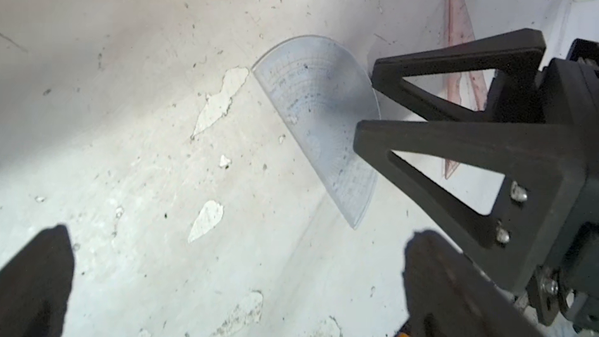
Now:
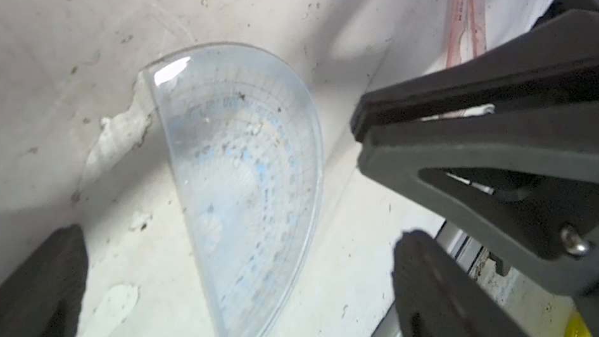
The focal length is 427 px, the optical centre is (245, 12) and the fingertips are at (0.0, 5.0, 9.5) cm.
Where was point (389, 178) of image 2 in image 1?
[369, 156]
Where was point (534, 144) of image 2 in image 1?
[449, 138]
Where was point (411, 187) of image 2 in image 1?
[385, 166]
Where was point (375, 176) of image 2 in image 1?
[361, 153]
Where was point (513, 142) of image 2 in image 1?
[437, 135]
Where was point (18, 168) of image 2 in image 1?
[167, 113]
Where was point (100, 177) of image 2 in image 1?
[204, 129]
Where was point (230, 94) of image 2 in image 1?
[278, 92]
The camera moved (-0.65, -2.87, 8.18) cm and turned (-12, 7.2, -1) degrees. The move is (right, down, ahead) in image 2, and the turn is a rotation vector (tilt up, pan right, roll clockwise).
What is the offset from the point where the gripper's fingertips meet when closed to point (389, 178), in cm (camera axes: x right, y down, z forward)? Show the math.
Same point in image 1: (369, 156)
Lens distortion: small
Without the rotation = (369, 156) rotated by (12, -7.2, 1) degrees = (307, 61)
Parallax in y = 61 − 178 = -117 px
Pixels from centre = 61 − 12 = 49 px
Depth = (focal length × move down − pixels from centre × move ahead) / parallax = (427 × (-2.87) − 49 × 8.18) / (-117) = (-1225.49 − 400.82) / (-117) = -1626.31 / (-117) = 13.9 cm
Right of the camera ≈ 4.7 cm
Down from the camera ≈ 5.1 cm
Offset = (right, down, depth) − fingertips = (4.7, 5.1, 13.9) − (0.0, 5.0, 9.5) = (4.7, 0.1, 4.4) cm
Would closing now pinch that exact spot? no
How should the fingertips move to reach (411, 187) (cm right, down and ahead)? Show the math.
Same point in image 1: (385, 166)
Lens distortion: small
Without the rotation = (385, 166) rotated by (12, -7.2, 1) degrees = (320, 69)
Parallax in y = 69 − 187 = -118 px
Pixels from centre = 69 − 12 = 57 px
Depth = (focal length × move down − pixels from centre × move ahead) / parallax = (427 × (-2.87) − 57 × 8.18) / (-118) = (-1225.49 − 466.26) / (-118) = -1691.75 / (-118) = 14.3 cm
Right of the camera ≈ 5.6 cm
Down from the camera ≈ 5.5 cm
Offset = (right, down, depth) − fingertips = (5.6, 5.5, 14.3) − (0.0, 5.0, 9.5) = (5.6, 0.5, 4.8) cm
Would closing now pinch that exact spot? no
